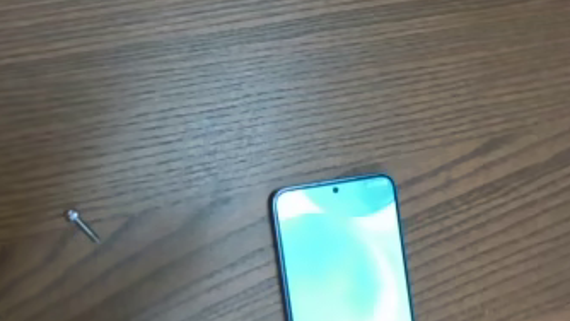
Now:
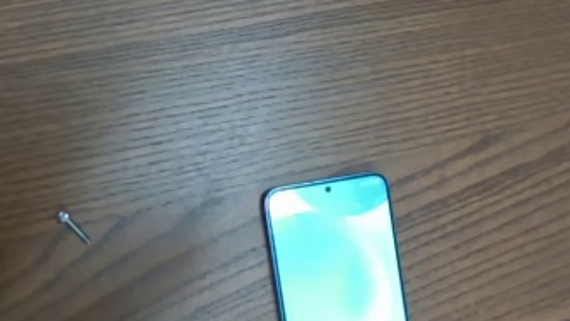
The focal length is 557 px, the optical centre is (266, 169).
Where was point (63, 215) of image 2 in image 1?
[73, 214]
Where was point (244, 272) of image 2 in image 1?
[251, 272]
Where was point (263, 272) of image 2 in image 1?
[270, 272]
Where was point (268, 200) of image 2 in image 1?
[276, 200]
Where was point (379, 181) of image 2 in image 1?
[386, 183]
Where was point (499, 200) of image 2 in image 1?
[505, 202]
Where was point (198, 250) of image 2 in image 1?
[206, 249]
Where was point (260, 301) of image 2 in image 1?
[267, 301]
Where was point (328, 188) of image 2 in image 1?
[335, 189]
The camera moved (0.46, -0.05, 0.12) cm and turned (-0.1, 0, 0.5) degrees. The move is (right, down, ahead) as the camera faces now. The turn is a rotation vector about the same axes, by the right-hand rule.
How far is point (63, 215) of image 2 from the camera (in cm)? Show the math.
Same point in image 1: (73, 214)
Lens distortion: small
With the camera's turn undone = (73, 214) rotated by (0.1, 0, -0.5) degrees = (73, 215)
Shift in x = 73 - 63 = 10 px
Pixels from centre = 73 - 266 = -193 px
Depth = (focal length · move right - pixels from centre · move ahead) / shift = (557 · 0.46 - (-193) · 0.12) / 10 = (256.22 - (-23.16)) / 10 = 279.38 / 10 = 27.9 cm
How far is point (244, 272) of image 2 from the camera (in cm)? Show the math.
Same point in image 1: (251, 272)
Lens distortion: small
With the camera's turn undone = (251, 272) rotated by (0.1, 0, -0.5) degrees = (252, 271)
Shift in x = 252 - 244 = 8 px, too small to triangulate
Depth by eye ≈ 31.2 cm
